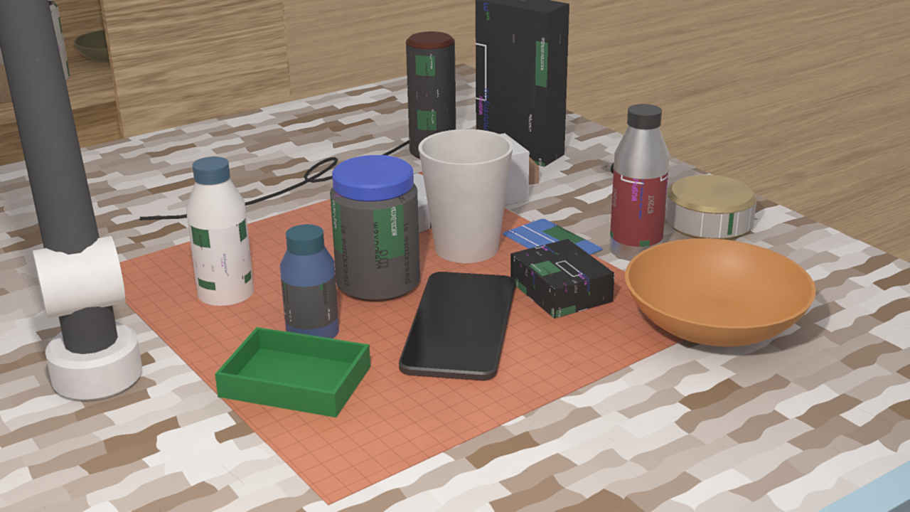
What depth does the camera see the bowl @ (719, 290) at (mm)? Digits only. 989
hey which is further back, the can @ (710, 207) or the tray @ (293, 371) can
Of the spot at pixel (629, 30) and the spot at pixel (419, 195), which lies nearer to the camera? spot at pixel (419, 195)
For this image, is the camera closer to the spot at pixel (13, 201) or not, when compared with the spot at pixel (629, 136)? No.
